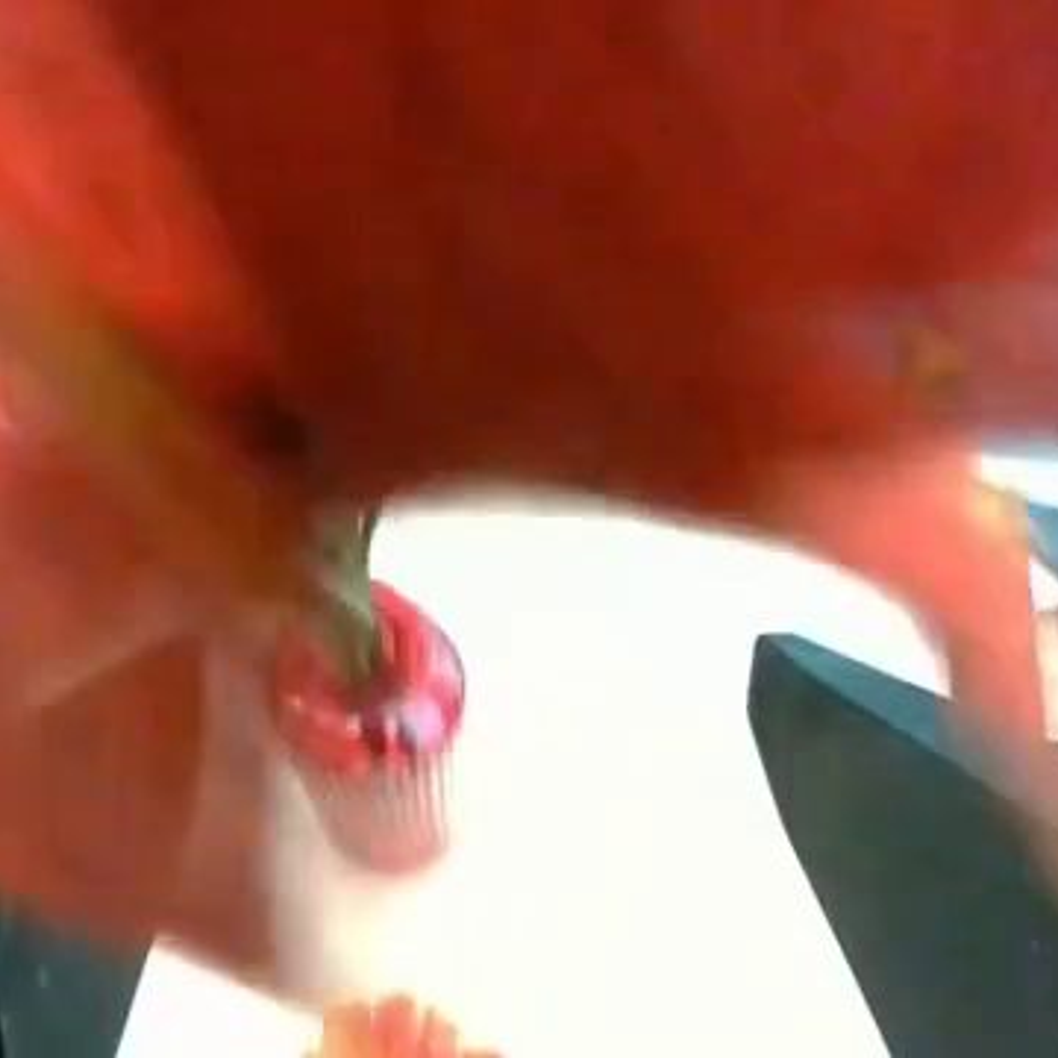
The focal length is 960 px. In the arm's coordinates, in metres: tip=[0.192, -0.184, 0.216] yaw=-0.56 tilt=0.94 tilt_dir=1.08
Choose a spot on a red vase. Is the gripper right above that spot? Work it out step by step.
Red vase: at (368, 736)
Going straight down, the gripper lands at: (508, 969)
Gap right in the picture ≈ -0.029 m
Gap up in the picture ≈ 0.034 m
Picture right, in the arm's axes = (cos(yaw), sin(yaw)) = (cos(-0.56), sin(-0.56)) = (0.847, -0.531)
Picture up, in the arm's axes = (-sin(yaw), cos(yaw)) = (0.531, 0.847)
Move = gap right * picture right + gap up * picture up = -0.029 * (0.847, -0.531) + 0.034 * (0.531, 0.847) = (-0.007, 0.044) m
Goal = tip + move = (0.192, -0.184) + (-0.007, 0.044) = (0.185, -0.140) m
Distance to move = sqrt((-0.007)^2 + 0.044^2) = 0.045 m
Lined up (within 0.02 m)? 0.045 >= 0.02, so no
